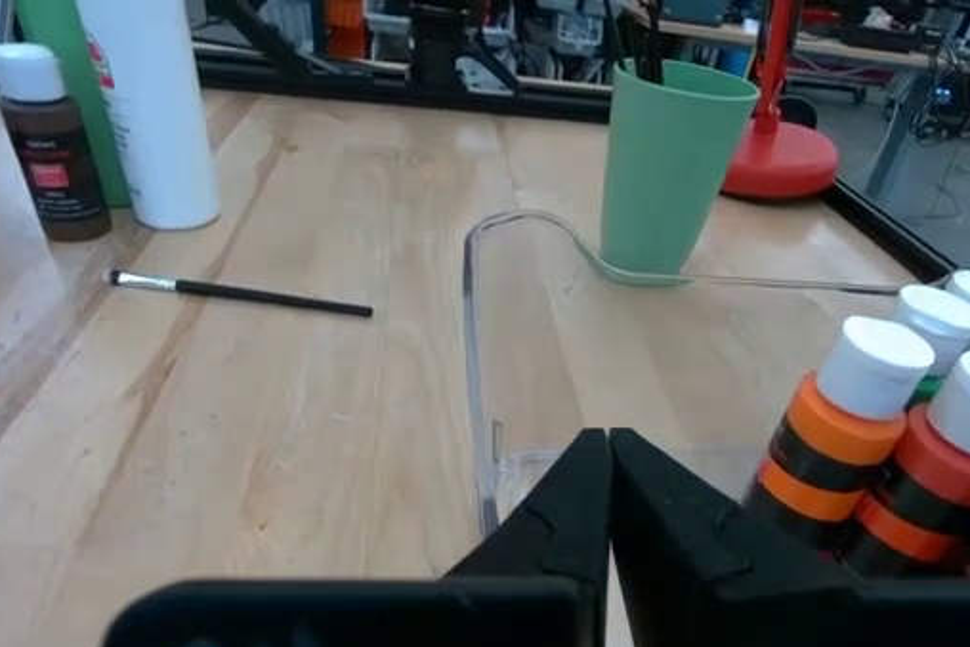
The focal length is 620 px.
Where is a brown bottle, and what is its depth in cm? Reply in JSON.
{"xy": [42, 121], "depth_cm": 31.7}
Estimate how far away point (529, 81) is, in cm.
72.3
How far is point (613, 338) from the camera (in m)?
0.351
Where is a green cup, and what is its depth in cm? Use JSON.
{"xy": [676, 121], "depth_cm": 34.1}
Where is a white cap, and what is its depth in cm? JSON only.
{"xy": [879, 359], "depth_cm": 17.9}
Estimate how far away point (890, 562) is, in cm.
20.2
